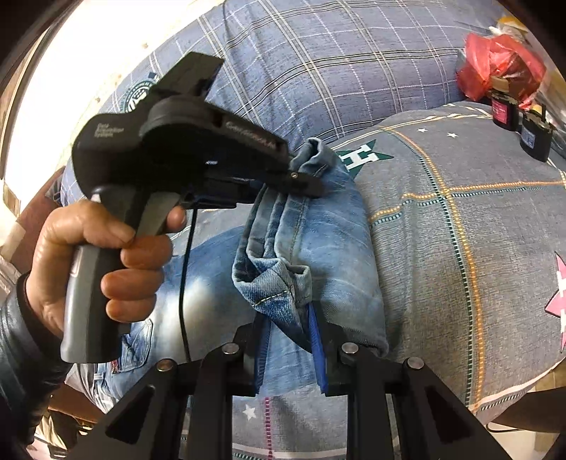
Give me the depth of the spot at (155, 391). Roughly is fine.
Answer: Approx. 0.05 meters.
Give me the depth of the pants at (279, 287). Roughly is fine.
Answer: Approx. 0.11 meters.
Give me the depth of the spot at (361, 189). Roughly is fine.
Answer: Approx. 0.25 meters.
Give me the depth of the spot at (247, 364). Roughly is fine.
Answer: Approx. 0.07 meters.
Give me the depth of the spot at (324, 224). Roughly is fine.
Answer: Approx. 0.15 meters.
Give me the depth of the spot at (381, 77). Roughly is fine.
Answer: Approx. 0.33 meters.
